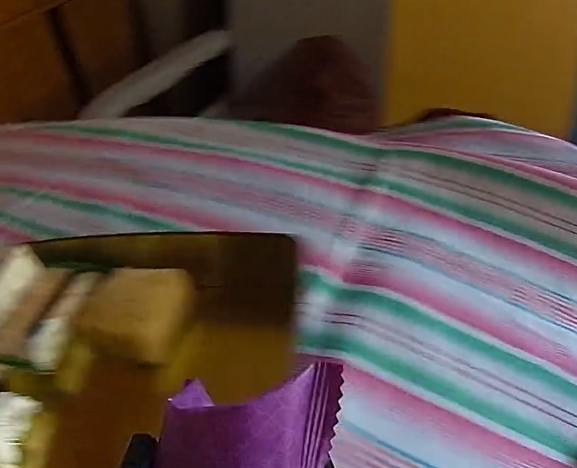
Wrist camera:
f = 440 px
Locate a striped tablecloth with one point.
<480, 261>
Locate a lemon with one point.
not in the image
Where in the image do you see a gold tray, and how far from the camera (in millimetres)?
<250, 279>, 304 mm
